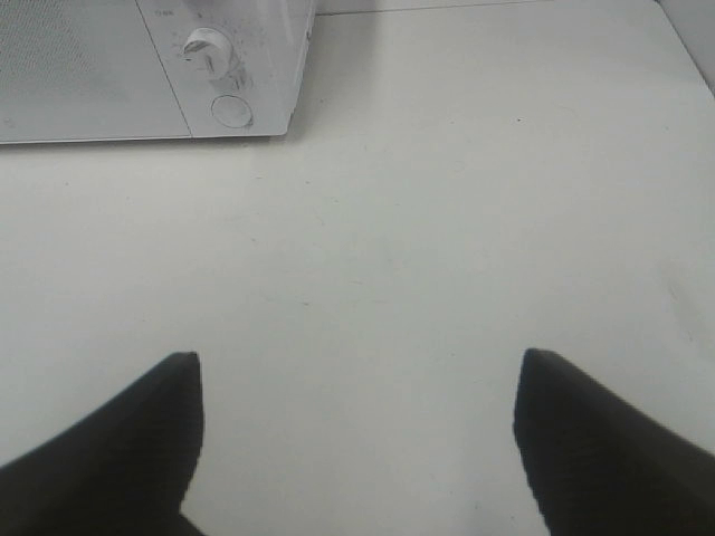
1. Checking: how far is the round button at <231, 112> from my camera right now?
509 mm.
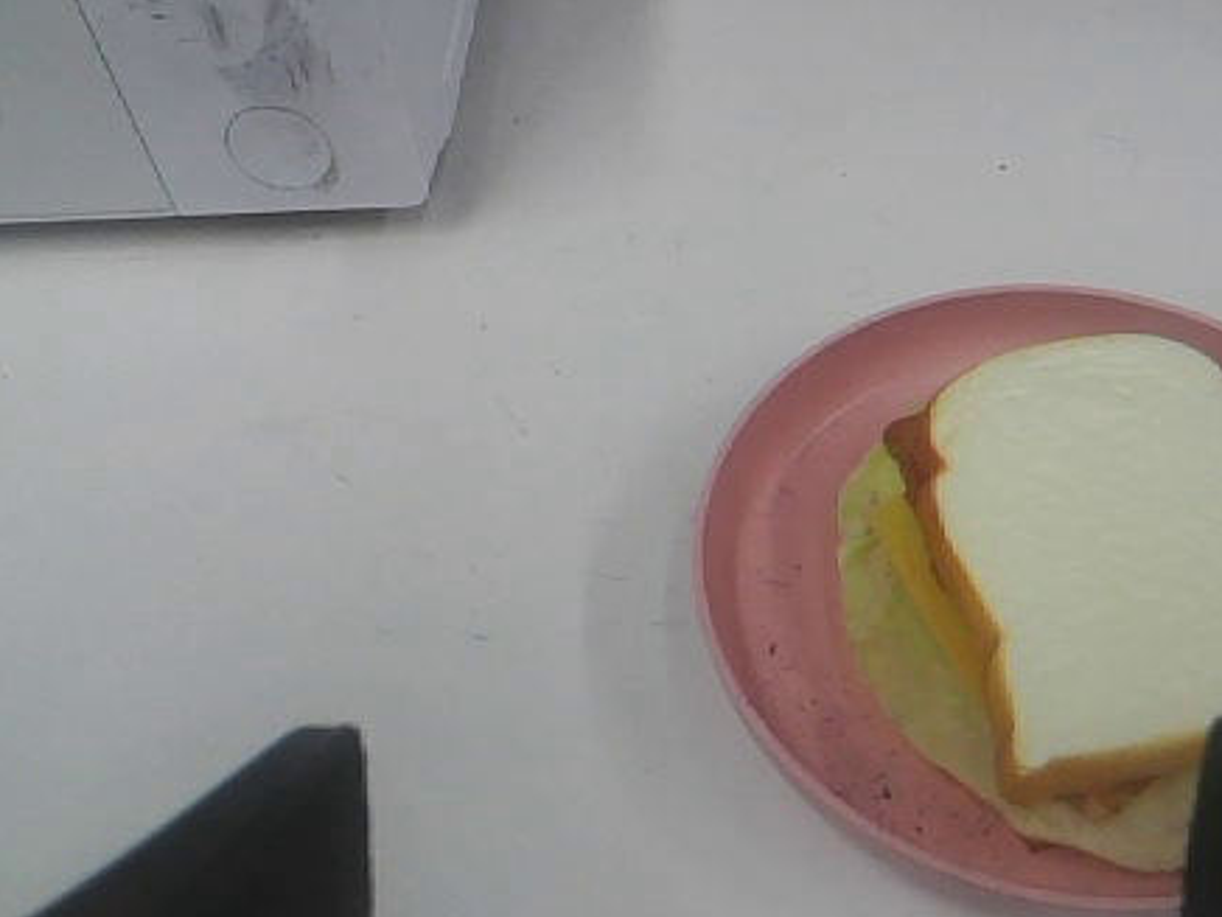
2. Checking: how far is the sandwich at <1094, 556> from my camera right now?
364 mm.
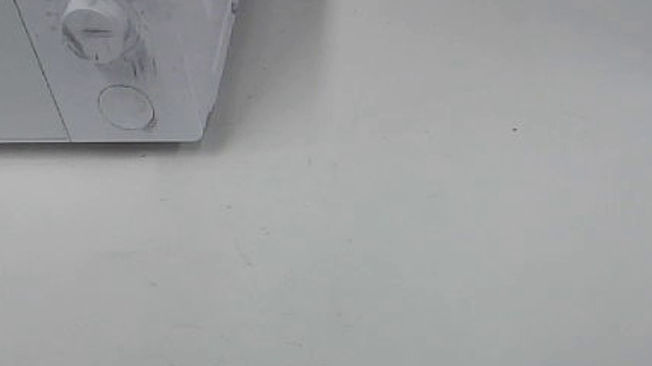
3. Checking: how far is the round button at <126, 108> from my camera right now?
501 mm.
